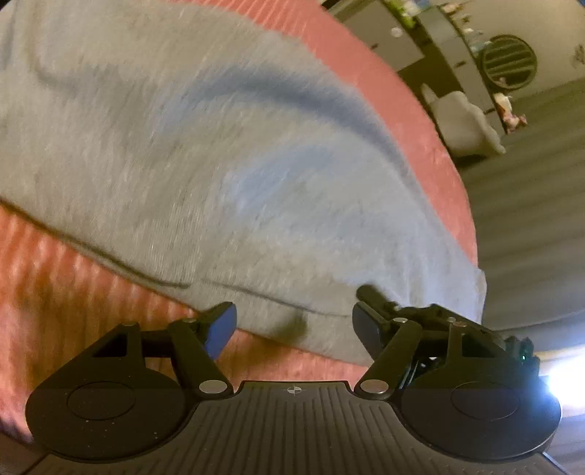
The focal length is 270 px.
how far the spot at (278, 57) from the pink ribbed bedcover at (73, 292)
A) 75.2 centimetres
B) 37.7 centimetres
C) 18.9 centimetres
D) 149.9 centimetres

C

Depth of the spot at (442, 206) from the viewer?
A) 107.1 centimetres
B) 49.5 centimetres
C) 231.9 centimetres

B

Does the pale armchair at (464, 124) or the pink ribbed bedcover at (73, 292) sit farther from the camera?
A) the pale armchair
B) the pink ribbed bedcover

A

